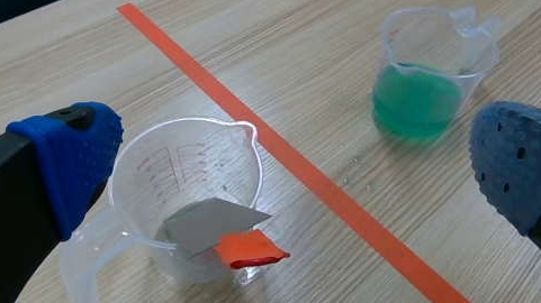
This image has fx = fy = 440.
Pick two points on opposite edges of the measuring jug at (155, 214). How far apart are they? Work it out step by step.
Real size ≈ 12.6 cm
Edges: (63, 250), (261, 175)
Size in the image = sqrt((261 - 63)^2 + (250 - 175)^2) = 212 px
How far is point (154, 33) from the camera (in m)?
0.50
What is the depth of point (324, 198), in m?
0.36
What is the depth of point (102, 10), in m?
0.53
